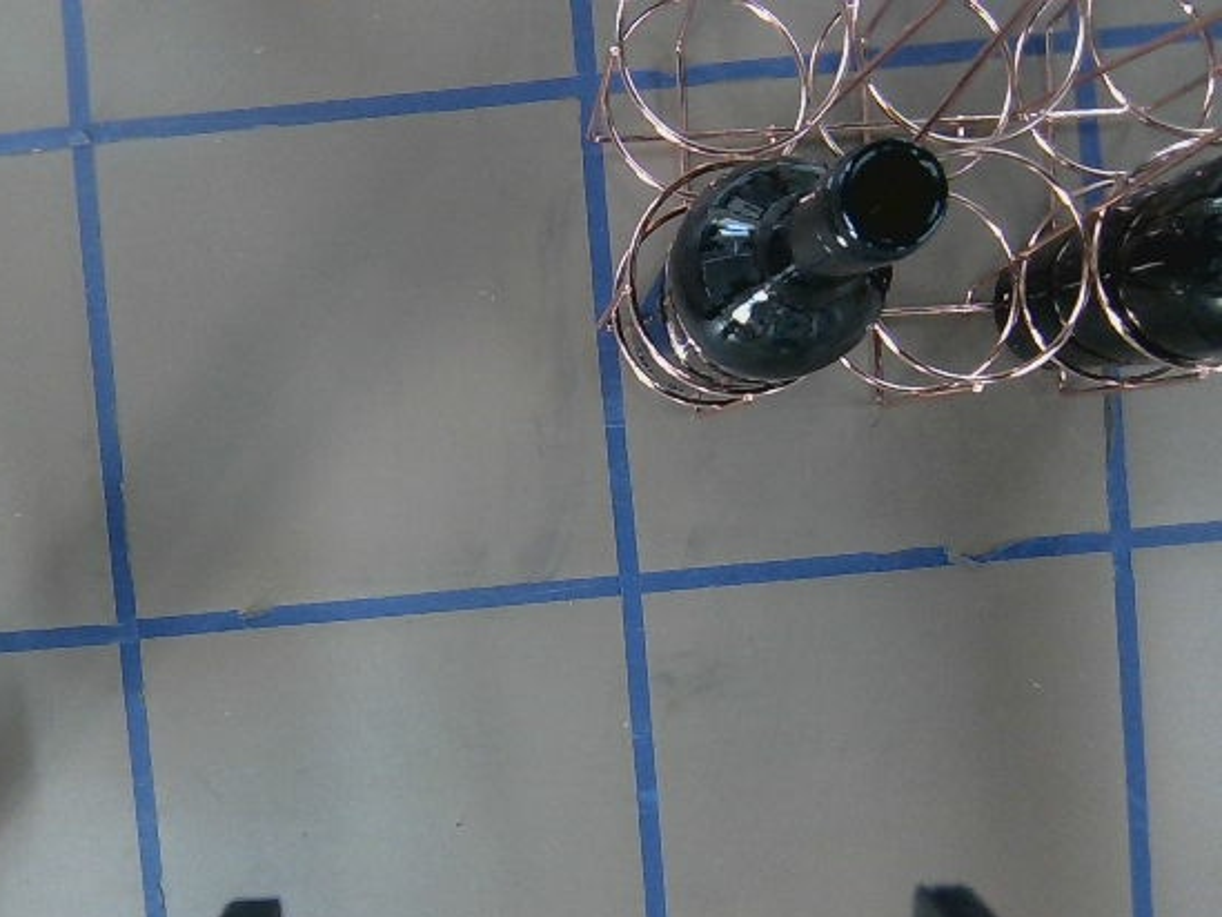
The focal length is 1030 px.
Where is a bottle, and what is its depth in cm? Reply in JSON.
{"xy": [769, 290], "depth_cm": 31.2}
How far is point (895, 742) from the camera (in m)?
0.499
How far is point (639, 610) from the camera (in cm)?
49.8
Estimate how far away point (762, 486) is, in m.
0.495
